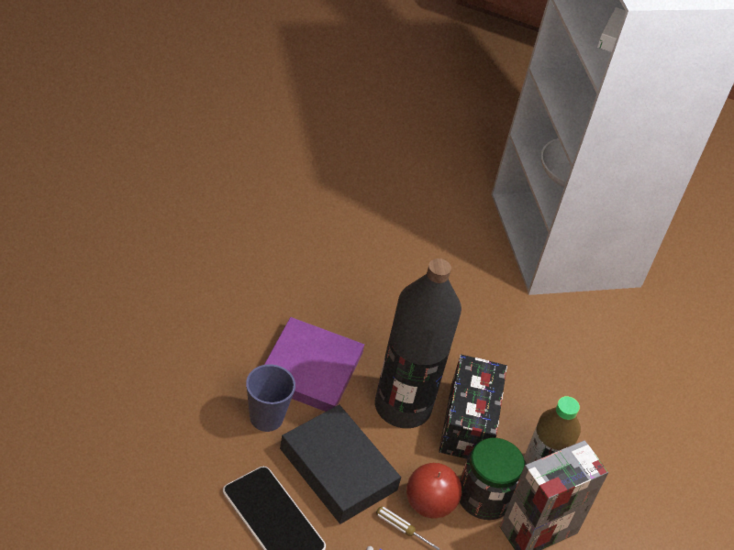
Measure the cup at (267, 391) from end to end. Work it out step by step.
Real size ≈ 9.3 cm
Edge pixels: (255, 426), (277, 366)
Apparent size = √((277 − 255)² + (426 − 366)²) = 64 px
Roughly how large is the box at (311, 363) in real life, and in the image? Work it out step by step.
Real size ≈ 12.6 cm
Edge pixels: (274, 346), (348, 381)
Apparent size = √((348 − 274)² + (381 − 346)²) = 82 px
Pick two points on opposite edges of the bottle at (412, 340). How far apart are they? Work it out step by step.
Real size ≈ 8.5 cm
Edge pixels: (390, 334), (449, 351)
Apparent size = √((449 − 390)² + (351 − 334)²) = 61 px
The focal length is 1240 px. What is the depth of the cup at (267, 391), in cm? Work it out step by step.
Distance = focal length × real size ÷ apparent size = 1240 × 9.3 ÷ 64 = 180.2 cm
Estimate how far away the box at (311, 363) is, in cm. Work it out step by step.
Distance = focal length × real size ÷ apparent size = 1240 × 12.6 ÷ 82 = 190.5 cm
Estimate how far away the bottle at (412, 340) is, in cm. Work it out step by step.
Distance = focal length × real size ÷ apparent size = 1240 × 8.5 ÷ 61 = 172.8 cm
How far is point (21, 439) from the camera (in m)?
1.75
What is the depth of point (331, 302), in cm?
199.3
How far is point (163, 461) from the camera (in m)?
1.75
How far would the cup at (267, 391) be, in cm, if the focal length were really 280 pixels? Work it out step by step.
Distance = focal length × real size ÷ apparent size = 280 × 9.3 ÷ 64 = 40.7 cm
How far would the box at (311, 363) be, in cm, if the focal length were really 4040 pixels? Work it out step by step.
Distance = focal length × real size ÷ apparent size = 4040 × 12.6 ÷ 82 = 620.8 cm
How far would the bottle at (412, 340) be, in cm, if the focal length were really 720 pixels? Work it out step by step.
Distance = focal length × real size ÷ apparent size = 720 × 8.5 ÷ 61 = 100.3 cm
